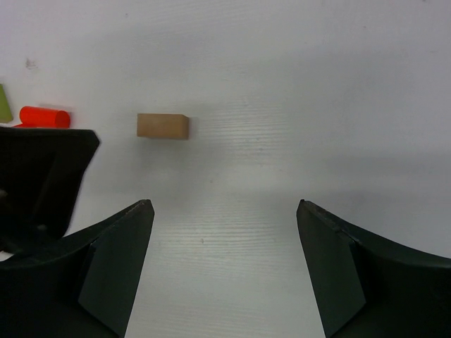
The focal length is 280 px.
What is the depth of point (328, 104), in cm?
27.5
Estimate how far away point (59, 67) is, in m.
0.332
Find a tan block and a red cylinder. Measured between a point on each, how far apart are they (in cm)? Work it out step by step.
Tan block: at (156, 126), depth ~ 28.9 cm
Red cylinder: at (44, 117), depth ~ 31.5 cm
Gap across the image ~ 13.5 cm
Depth gap = 31.5 - 28.9 = 2.6 cm
Total distance = sqrt(gap across the image**2 + depth gap**2) = sqrt(13.5**2 + 2.6**2) = 13.7 cm
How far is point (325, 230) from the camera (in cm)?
10.4
